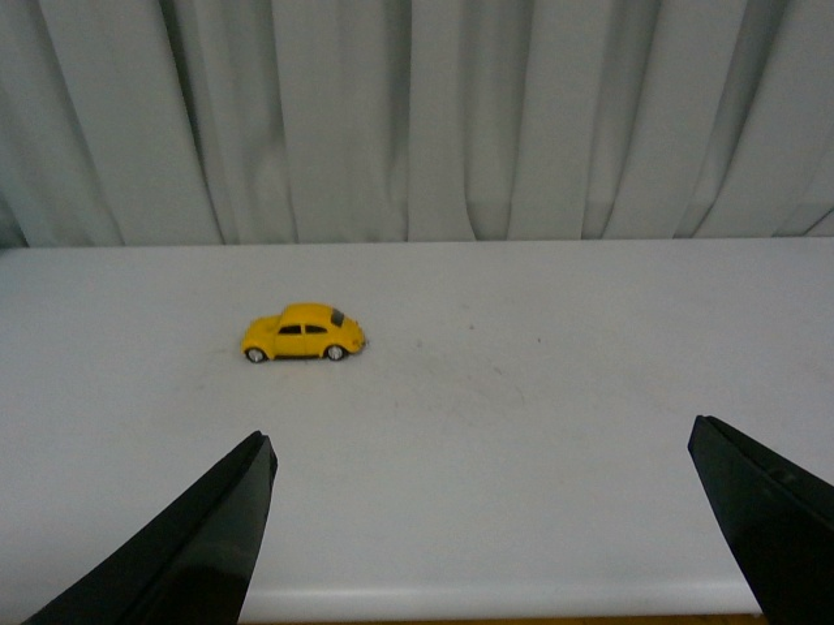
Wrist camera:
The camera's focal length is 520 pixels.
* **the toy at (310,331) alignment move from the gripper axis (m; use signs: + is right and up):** (-0.106, -0.177)
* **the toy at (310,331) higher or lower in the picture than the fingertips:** higher
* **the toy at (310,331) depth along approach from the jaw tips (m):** 0.327
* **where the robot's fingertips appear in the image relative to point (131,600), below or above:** above
